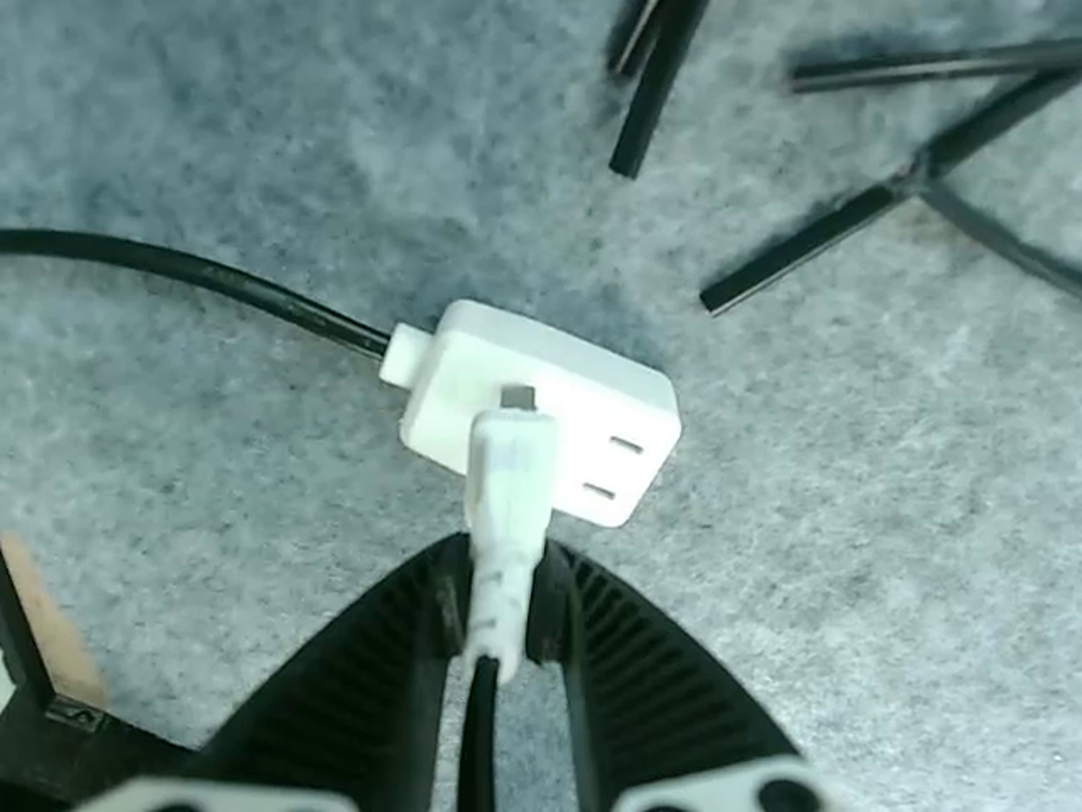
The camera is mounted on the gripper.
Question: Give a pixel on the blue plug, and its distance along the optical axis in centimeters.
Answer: not visible

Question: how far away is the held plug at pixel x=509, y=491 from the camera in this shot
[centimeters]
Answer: 11.4

